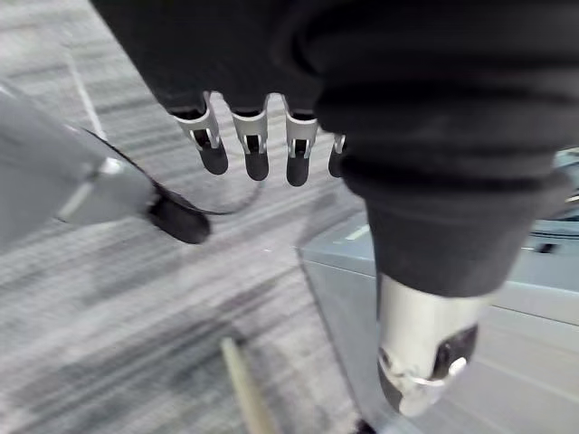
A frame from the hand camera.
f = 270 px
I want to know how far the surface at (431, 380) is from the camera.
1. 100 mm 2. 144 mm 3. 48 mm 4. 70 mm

2.

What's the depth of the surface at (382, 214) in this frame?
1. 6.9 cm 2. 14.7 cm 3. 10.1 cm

3.

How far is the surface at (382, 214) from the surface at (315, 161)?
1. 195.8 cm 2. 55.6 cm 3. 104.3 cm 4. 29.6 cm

2.

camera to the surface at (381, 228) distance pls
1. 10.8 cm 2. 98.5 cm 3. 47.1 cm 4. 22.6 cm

1.

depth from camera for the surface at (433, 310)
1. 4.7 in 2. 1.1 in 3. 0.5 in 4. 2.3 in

1.

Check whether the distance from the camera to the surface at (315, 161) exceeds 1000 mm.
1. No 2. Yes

1.

